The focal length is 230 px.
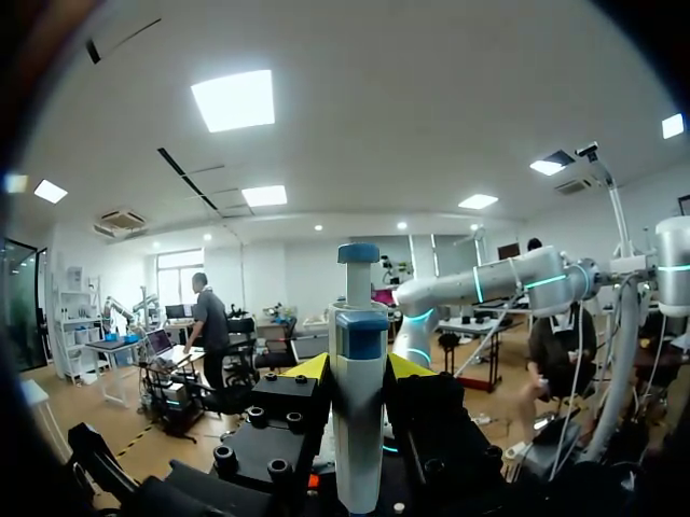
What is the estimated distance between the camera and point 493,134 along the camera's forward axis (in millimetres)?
1782

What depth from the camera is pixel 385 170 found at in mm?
2709

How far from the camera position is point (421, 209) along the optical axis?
4286 mm

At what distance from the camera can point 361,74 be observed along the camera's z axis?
1.169 meters

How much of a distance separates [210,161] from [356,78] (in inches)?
64.76

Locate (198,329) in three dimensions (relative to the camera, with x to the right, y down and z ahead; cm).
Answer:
(-149.4, 56.3, 174.9)

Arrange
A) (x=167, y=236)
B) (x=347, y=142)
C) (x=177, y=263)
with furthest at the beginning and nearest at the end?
(x=177, y=263), (x=167, y=236), (x=347, y=142)

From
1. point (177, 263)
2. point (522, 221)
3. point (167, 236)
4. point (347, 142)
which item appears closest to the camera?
point (347, 142)

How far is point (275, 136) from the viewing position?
68.71 inches

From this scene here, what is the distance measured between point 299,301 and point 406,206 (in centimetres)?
302.4

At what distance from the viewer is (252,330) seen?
2.287 metres

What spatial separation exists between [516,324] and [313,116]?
2818 millimetres

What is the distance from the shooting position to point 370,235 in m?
5.657

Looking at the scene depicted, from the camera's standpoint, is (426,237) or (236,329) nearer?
(236,329)

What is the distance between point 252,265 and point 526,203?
6321mm

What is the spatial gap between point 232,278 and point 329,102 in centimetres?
447.2

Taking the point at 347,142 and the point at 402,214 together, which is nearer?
the point at 347,142

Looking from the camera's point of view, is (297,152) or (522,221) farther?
(522,221)

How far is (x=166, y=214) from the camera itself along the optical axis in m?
2.654

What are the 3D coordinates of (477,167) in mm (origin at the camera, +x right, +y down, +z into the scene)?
(1628, -1383, 2559)

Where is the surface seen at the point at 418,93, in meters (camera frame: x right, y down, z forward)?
(0.491, -1.392, 1.354)

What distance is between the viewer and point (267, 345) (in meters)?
2.675

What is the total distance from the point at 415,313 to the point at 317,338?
1896 millimetres
